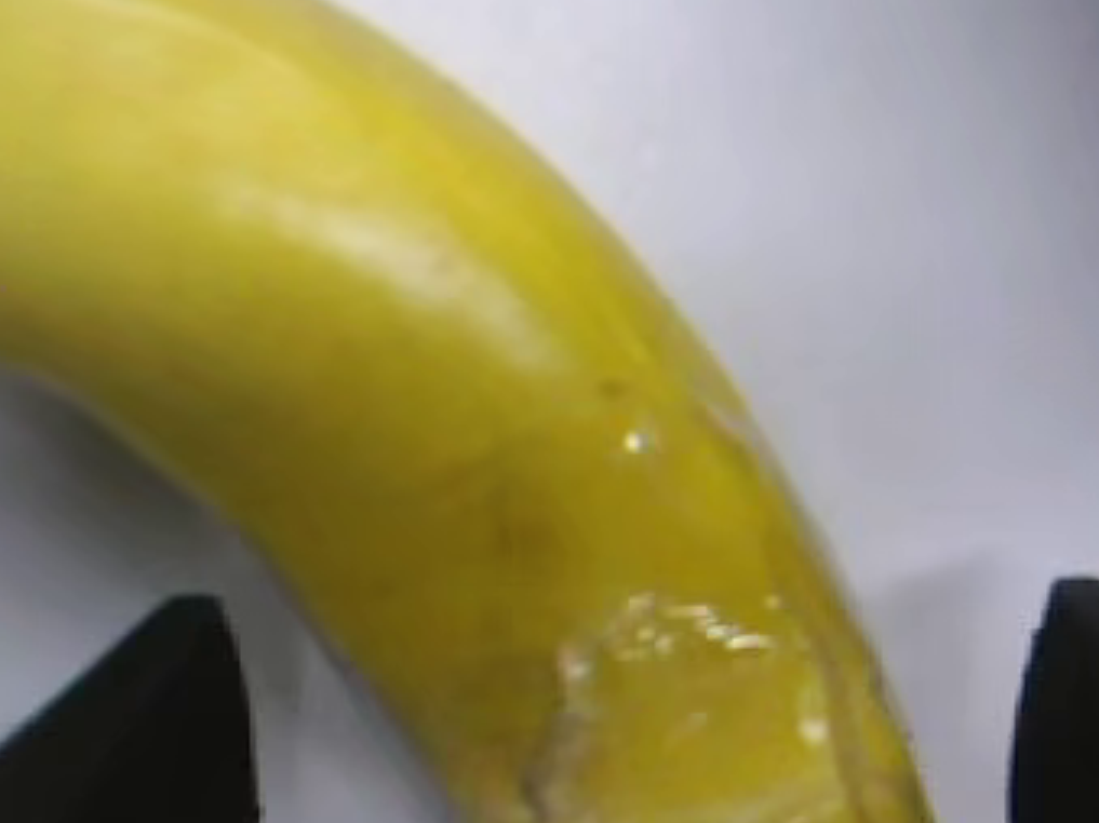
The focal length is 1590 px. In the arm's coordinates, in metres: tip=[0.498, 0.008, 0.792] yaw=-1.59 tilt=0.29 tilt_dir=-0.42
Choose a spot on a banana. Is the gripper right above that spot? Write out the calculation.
Banana: pixel (397, 426)
Spot straight below the gripper: (646, 728)
Error right in the image: about -0.019 m
Error up in the image: about 0.027 m
Image right, in the arm's axes = (cos(yaw), sin(yaw)) = (cos(-1.59), sin(-1.59)) = (-0.019, -1.000)
Image up, in the arm's axes = (-sin(yaw), cos(yaw)) = (1.000, -0.019)
Move = error right * image right + error up * image up = -0.019 * (-0.019, -1.000) + 0.027 * (1.000, -0.019) = (0.027, 0.018) m
Goal = tip + move = (0.498, 0.008) + (0.027, 0.018) = (0.525, 0.026) m
Distance to move = sqrt(0.027^2 + 0.018^2) = 0.032 m
Lined up (within 0.02 m)? 0.032 >= 0.02, so no
